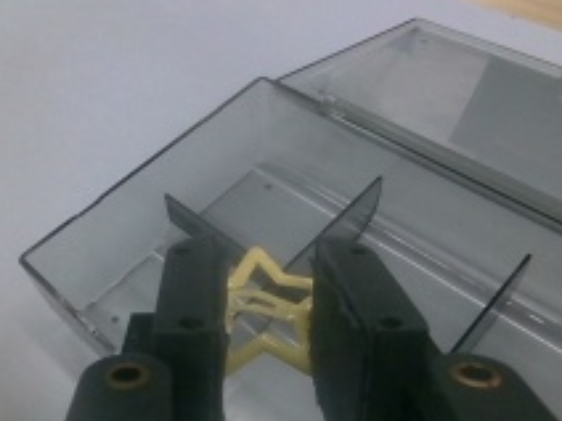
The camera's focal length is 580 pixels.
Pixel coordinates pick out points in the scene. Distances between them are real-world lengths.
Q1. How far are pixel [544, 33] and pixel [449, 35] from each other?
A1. 47 mm.

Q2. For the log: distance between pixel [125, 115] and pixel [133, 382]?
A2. 248 mm.

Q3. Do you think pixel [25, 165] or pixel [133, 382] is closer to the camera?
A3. Pixel [133, 382].

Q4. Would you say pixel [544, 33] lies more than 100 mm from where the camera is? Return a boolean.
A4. True

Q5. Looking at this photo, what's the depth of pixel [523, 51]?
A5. 309 mm.

